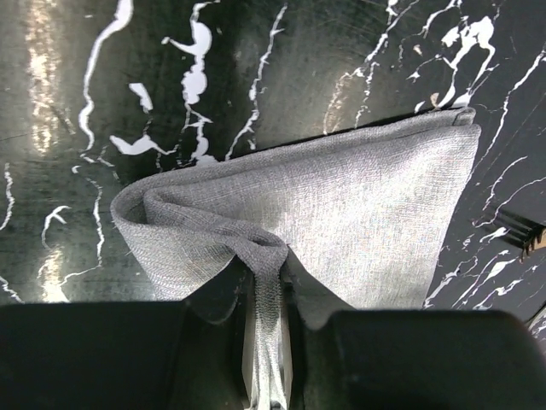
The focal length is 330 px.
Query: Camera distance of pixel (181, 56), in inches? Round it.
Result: 5 in
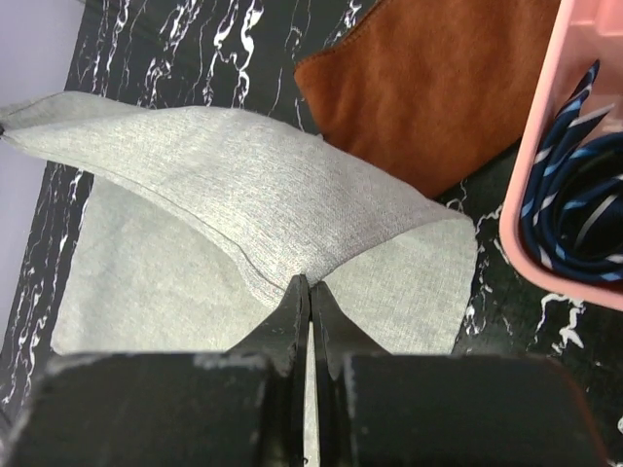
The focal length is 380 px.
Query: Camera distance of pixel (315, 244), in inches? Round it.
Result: 6 in
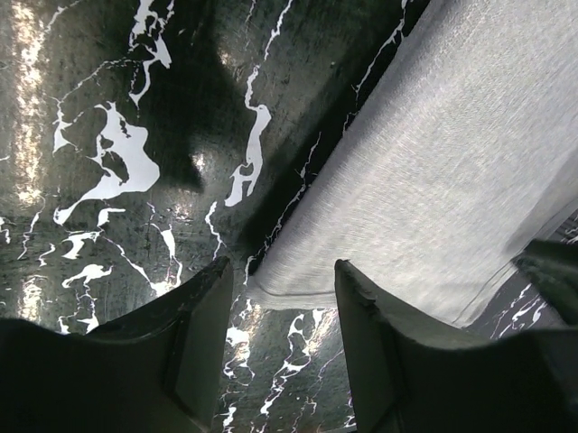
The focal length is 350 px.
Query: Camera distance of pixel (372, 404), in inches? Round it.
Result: 3 in
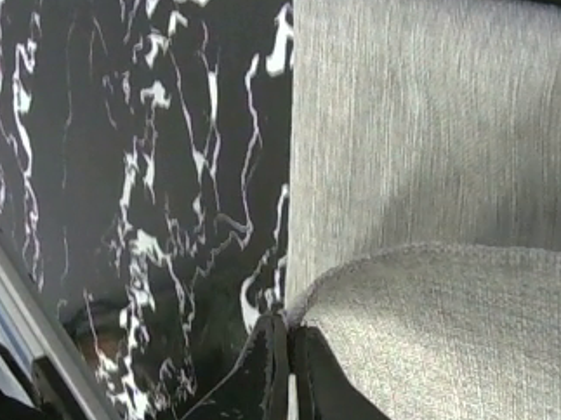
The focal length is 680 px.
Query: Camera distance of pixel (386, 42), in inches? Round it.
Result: 7 in
